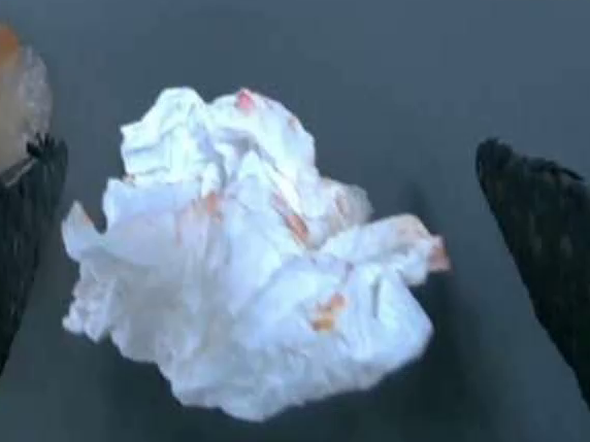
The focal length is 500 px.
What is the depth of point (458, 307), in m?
0.129
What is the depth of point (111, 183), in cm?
12.7
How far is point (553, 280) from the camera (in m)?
0.097
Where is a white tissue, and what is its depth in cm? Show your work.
Location: (237, 272)
Endpoints: (115, 179), (403, 364)
Size in pixels = sqrt((403 - 115)**2 + (364 - 179)**2) = 342 px
Real size ~ 7.4 cm
Distance = focal length * real size / size in pixels = 500 * 7.4 / 342 = 10.8 cm
